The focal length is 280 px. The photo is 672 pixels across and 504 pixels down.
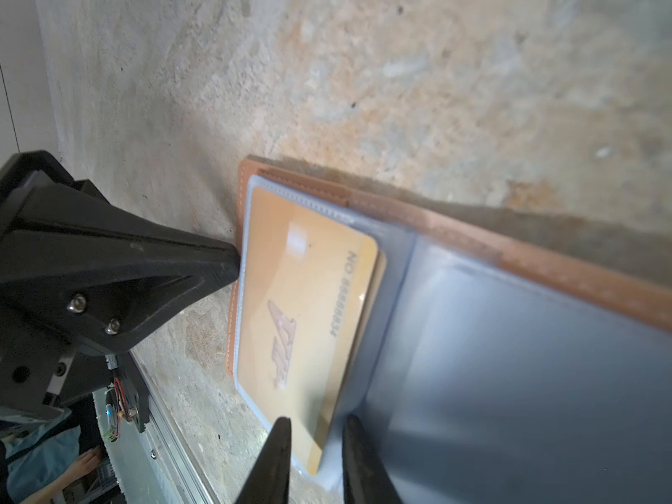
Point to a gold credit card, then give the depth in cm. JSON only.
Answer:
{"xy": [306, 305], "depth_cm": 9.0}

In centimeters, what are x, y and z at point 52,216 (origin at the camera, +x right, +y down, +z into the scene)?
(-10.6, -1.3, 9.8)

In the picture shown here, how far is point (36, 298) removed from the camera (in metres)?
0.090

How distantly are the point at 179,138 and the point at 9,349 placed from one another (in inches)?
4.57

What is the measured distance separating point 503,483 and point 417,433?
0.065ft

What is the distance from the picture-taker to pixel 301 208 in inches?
3.52

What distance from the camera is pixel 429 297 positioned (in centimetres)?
7.1

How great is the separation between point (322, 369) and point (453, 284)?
0.046m

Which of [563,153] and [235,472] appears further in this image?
[235,472]

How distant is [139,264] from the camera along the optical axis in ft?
0.330

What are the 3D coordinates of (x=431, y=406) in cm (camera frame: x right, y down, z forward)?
(2.4, 3.7, 7.2)

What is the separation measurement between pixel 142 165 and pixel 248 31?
0.141 meters

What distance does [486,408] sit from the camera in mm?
64

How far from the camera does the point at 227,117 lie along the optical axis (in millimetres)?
123

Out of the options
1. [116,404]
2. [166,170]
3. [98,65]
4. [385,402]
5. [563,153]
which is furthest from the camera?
[116,404]

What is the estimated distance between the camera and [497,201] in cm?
6.5

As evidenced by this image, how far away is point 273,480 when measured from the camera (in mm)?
61

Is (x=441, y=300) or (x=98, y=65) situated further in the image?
(x=98, y=65)
